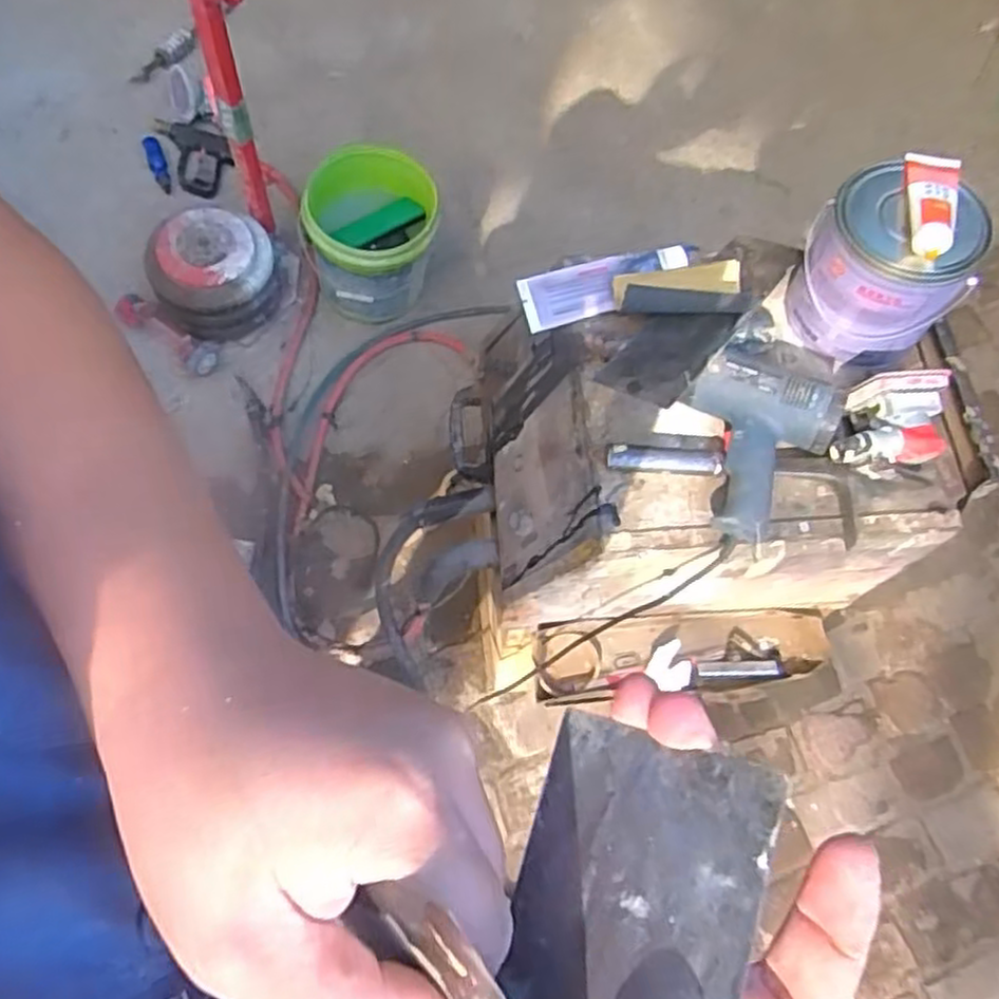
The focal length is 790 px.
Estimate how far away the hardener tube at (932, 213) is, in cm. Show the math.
Endpoints: (933, 156), (923, 260)
Actual size ≈ 10.4 cm
Apparent size = √((933 - 923)² + (260 - 156)²) = 104 px
Depth = focal length · actual size / apparent size = 790 · 10.4 / 104 = 79.0 cm
